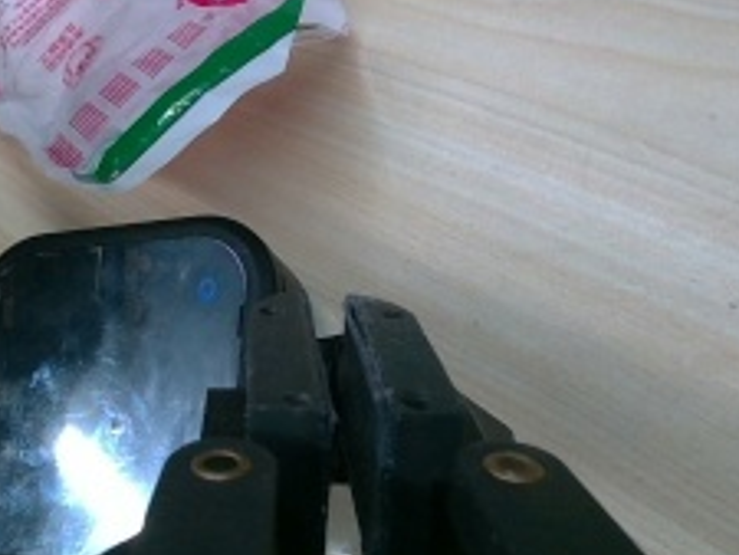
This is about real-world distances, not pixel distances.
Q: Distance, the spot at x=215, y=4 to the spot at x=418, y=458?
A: Roughly 17.4 cm.
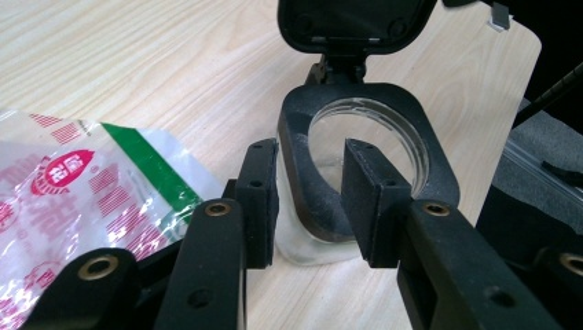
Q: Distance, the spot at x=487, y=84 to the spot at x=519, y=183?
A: Roughly 100.3 cm.
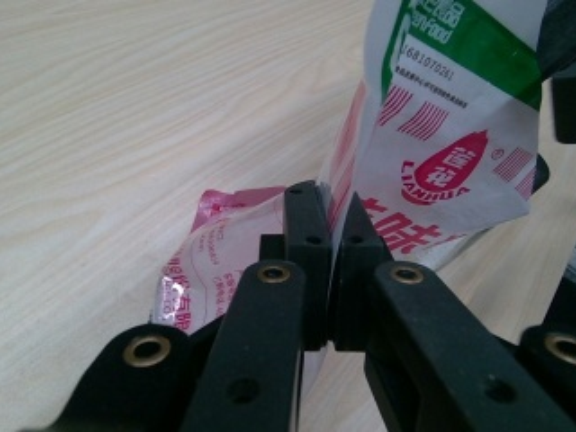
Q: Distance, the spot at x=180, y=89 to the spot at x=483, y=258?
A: Roughly 25.6 cm.
